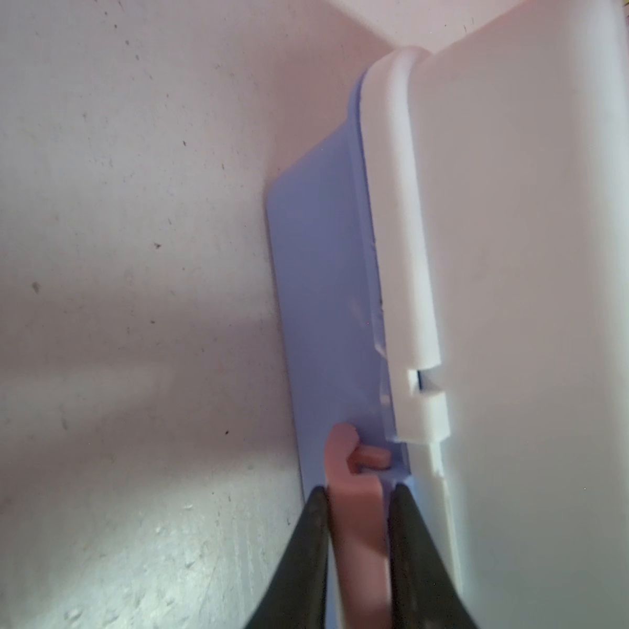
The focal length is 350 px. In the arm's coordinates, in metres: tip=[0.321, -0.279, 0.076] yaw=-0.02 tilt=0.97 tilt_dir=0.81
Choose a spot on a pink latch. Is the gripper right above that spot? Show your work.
Pink latch: pixel (353, 549)
Going straight down, the gripper lands at: (354, 512)
Error right in the image ≈ -0.007 m
Error up in the image ≈ -0.005 m
Image right, in the arm's axes = (cos(yaw), sin(yaw)) = (cos(-0.02), sin(-0.02)) = (1.000, -0.020)
Image up, in the arm's axes = (-sin(yaw), cos(yaw)) = (0.020, 1.000)
Move = error right × image right + error up × image up = -0.007 × (1.000, -0.020) + (-0.005) × (0.020, 1.000) = (-0.007, -0.005) m
New position = tip + move = (0.321, -0.279) + (-0.007, -0.005) = (0.314, -0.284) m
Distance to move = √((-0.007)² + (-0.005)²) = 0.009 m
Lined up (within 0.02 m)? 0.009 < 0.02, so yes
